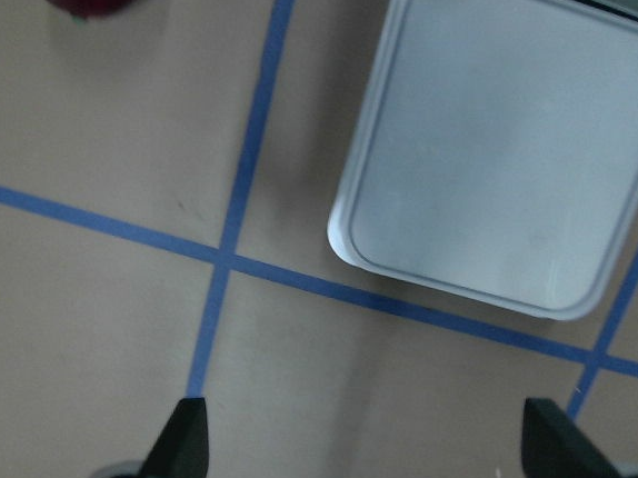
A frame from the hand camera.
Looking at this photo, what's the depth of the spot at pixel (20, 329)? The spot at pixel (20, 329) is at a depth of 32.4 centimeters.
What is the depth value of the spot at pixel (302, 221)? The spot at pixel (302, 221) sits 31.0 centimeters from the camera.
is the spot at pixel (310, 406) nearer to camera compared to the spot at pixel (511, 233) no
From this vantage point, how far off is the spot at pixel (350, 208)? The spot at pixel (350, 208) sits 27.7 centimeters from the camera.
